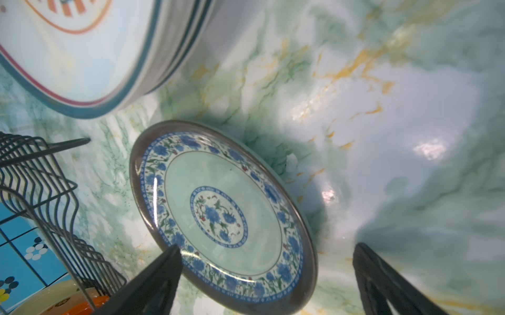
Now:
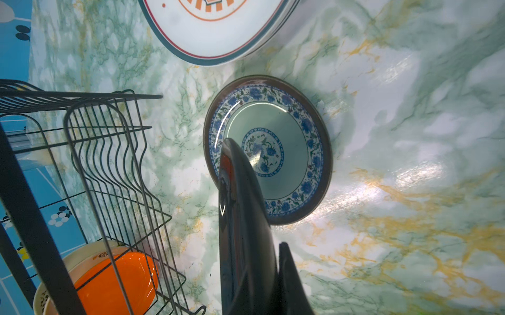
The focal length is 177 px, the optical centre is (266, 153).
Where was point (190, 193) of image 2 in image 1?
[148, 247]
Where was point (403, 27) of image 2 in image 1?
[445, 22]
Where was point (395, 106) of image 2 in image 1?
[424, 173]
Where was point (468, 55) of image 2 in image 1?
out of view
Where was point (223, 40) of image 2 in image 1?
[98, 69]
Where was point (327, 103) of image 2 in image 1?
[302, 158]
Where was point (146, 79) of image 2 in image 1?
hidden
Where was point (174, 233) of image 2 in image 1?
hidden
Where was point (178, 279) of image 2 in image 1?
out of view
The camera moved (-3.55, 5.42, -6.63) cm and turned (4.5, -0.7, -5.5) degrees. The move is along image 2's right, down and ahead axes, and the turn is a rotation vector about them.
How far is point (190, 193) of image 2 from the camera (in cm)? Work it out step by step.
Match in image 1: (148, 247)
Lens distortion: small
With the camera's turn undone = (148, 247) rotated by (-4.5, 0.7, 5.5) degrees = (137, 252)
Parallax in y = 252 - 193 = 59 px
Pixels from centre = 252 - 153 = 99 px
Depth = (focal length · move down - pixels from centre · move ahead) / parallax = (177 · 5.42 - 99 · (-6.63)) / 59 = (959.34 - (-656.37)) / 59 = 1615.71 / 59 = 27.4 cm
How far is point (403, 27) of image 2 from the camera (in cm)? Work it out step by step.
Match in image 1: (445, 22)
Lens distortion: small, but non-square pixels can throw off triangulation
Depth ≈ 12.5 cm
